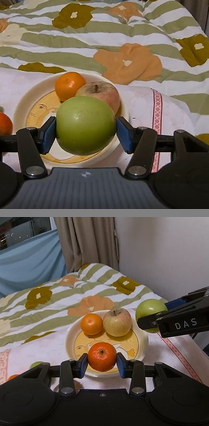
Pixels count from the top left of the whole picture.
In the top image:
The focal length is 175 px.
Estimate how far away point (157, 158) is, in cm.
23.7
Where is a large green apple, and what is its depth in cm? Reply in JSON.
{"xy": [85, 125], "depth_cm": 12.1}
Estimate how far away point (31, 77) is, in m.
0.410
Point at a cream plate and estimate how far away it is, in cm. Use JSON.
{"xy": [27, 99], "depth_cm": 32.2}
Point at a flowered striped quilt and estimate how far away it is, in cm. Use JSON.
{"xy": [83, 36], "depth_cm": 83.2}
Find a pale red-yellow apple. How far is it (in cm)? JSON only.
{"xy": [104, 90], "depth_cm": 26.0}
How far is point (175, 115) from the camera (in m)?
0.283
